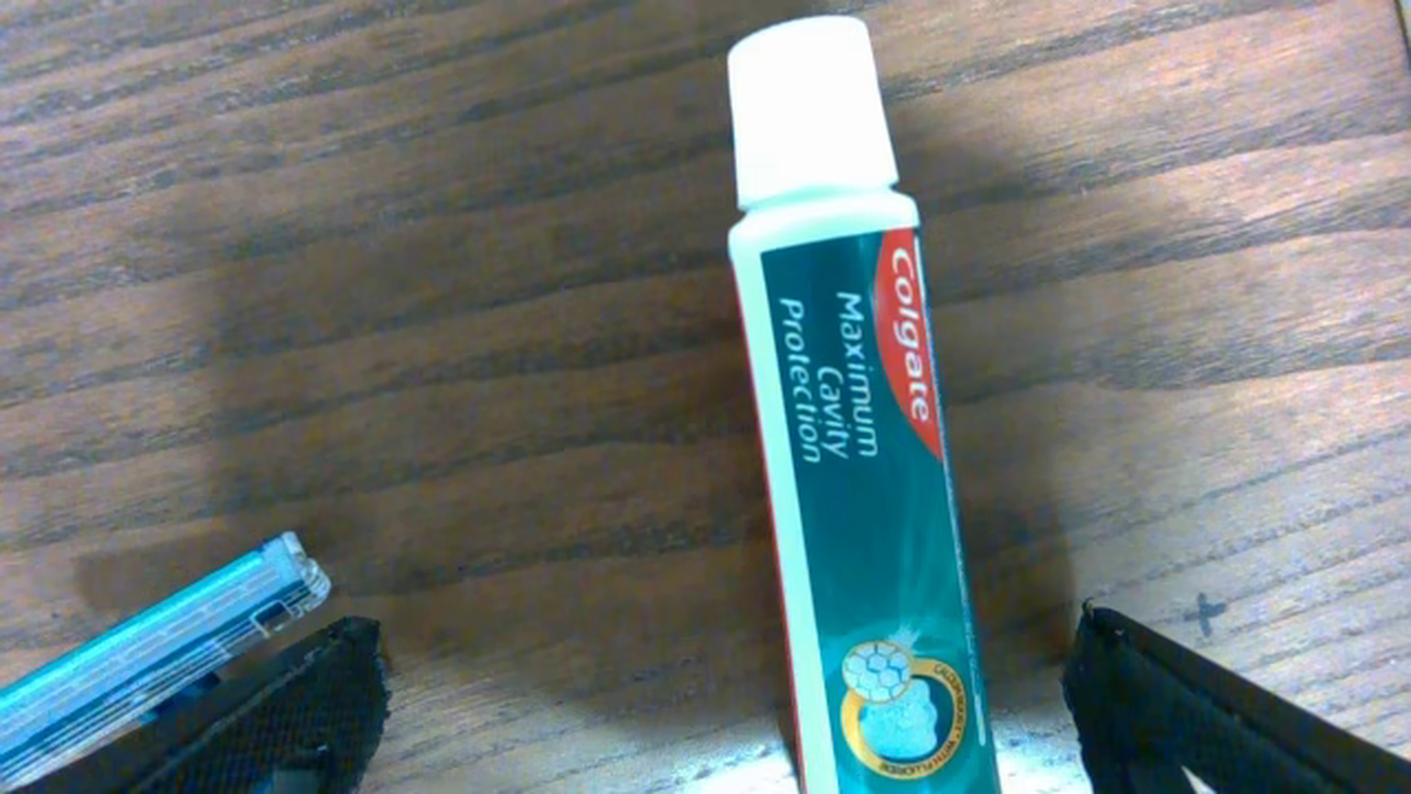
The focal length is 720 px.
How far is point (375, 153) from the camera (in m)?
0.094
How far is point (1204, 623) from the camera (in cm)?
9.8
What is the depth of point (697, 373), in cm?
9.6
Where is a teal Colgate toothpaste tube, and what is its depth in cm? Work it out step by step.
Position in the image: (825, 243)
Edges: (761, 426), (938, 401)
Span in pixels = sqrt((938 - 761)^2 + (426 - 401)^2) = 179 px
Physical span: about 1.9 cm
Depth = focal length * physical span / span in pixels = 720 * 1.9 / 179 = 7.6 cm
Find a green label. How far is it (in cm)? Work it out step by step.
Position in the image: (913, 746)
Edges: (804, 532), (954, 510)
Span in pixels = sqrt((954 - 804)^2 + (532 - 510)^2) = 152 px
Physical span: about 1.7 cm
Depth = focal length * physical span / span in pixels = 720 * 1.7 / 152 = 8.1 cm
